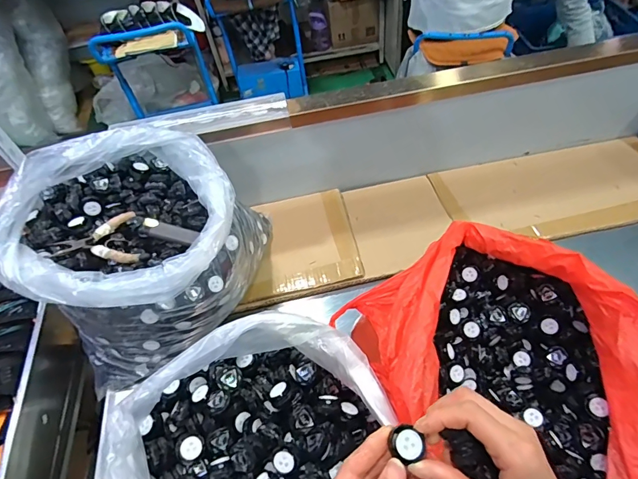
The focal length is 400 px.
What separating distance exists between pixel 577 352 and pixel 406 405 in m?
0.267

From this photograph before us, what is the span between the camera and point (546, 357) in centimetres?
51.0

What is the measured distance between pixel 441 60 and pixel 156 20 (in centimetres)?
118.6

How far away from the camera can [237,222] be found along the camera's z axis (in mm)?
559

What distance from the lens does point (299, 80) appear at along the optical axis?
219.6cm

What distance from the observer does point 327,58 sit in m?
2.491

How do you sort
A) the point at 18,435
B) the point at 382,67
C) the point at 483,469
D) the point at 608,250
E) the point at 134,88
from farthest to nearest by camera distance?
the point at 382,67
the point at 134,88
the point at 608,250
the point at 18,435
the point at 483,469

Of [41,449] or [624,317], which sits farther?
[41,449]

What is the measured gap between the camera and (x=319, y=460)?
386 mm

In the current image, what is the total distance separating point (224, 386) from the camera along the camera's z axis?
1.432ft

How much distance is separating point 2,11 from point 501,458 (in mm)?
2763

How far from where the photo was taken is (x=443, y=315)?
529 millimetres

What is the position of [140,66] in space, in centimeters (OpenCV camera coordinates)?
(-91.8, -89.1, 211.2)

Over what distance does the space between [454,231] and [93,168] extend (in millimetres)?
499

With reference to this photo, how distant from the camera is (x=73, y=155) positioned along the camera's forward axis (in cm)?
53.2

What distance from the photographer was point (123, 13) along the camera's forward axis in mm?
1694

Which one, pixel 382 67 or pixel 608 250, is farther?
pixel 382 67

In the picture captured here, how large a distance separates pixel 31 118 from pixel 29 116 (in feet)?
0.053

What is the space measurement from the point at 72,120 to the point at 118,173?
2.331 meters

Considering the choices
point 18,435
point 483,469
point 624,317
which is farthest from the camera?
point 18,435

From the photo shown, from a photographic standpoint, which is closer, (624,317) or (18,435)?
(624,317)

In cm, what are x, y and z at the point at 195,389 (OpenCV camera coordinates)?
(-13.5, 16.5, 44.7)

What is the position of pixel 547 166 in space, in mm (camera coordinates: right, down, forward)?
(469, -150, 806)
